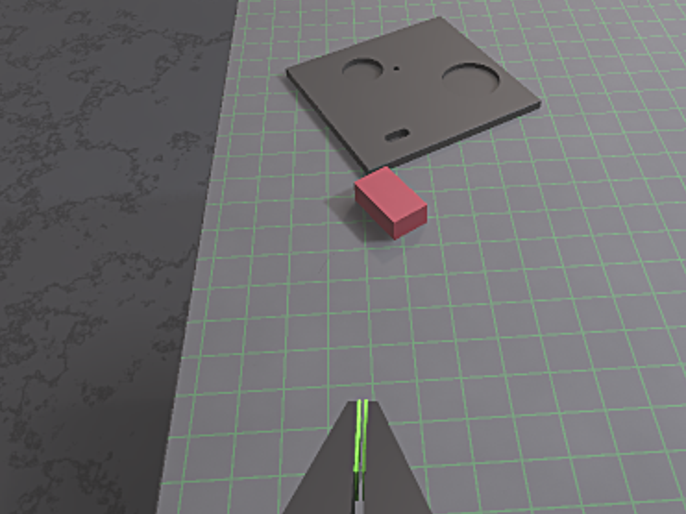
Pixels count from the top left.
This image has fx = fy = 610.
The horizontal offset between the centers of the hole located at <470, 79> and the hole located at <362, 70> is 10 cm.
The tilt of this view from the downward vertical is 40 degrees.
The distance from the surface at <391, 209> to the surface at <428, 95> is 16 cm.
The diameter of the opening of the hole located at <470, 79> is 5 cm.
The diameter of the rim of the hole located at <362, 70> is 4 cm.
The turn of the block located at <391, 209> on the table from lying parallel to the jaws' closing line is 55 degrees.
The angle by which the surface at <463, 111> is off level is 0 degrees.
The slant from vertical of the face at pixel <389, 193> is 90 degrees.
